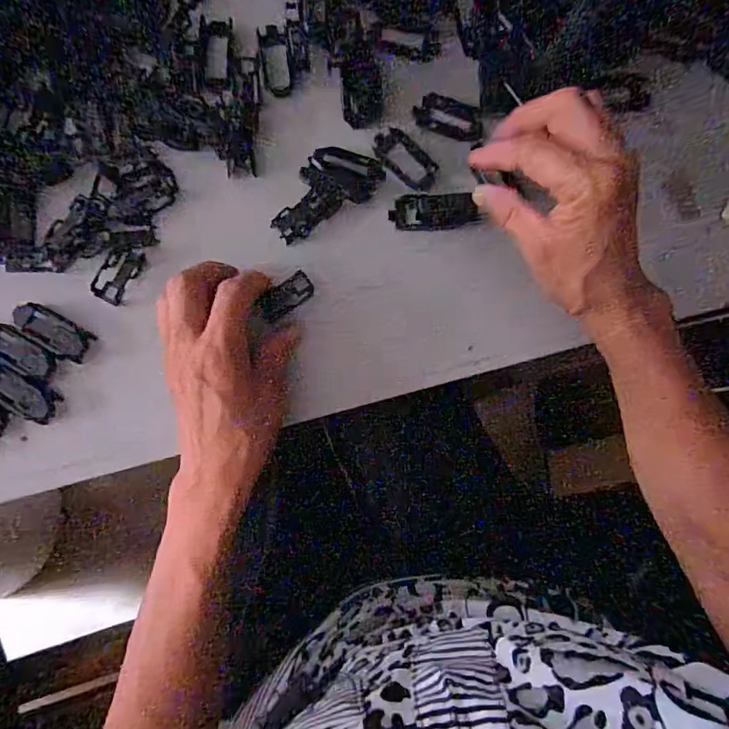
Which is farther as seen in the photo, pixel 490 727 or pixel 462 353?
pixel 462 353

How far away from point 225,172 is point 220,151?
14 millimetres

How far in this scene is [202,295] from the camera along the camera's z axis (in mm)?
285

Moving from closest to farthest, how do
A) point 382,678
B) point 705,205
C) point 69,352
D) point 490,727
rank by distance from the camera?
point 490,727 < point 382,678 < point 69,352 < point 705,205

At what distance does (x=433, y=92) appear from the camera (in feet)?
1.131

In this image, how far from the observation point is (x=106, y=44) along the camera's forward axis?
1.076 ft

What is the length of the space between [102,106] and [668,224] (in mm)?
417

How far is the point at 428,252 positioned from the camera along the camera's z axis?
0.344 metres

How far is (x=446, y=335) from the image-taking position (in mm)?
345

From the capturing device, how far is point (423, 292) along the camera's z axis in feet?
1.135

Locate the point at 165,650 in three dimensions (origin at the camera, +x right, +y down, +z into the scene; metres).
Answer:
(-0.117, 0.168, 0.282)

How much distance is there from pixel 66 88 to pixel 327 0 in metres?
0.190

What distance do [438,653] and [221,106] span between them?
0.376 metres

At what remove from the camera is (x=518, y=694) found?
0.747 feet

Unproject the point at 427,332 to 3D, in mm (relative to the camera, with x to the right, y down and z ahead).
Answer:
(45, -23, 346)

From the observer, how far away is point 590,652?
0.766 feet

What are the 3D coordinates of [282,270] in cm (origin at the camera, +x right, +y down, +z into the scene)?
(-5.6, -6.5, 32.8)

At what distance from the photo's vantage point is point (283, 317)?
326 millimetres

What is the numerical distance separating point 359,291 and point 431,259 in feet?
0.185

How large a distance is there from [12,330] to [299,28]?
286 millimetres

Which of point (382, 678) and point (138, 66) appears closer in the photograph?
point (382, 678)

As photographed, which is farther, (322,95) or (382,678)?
(322,95)

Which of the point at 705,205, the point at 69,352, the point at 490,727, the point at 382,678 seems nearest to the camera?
the point at 490,727
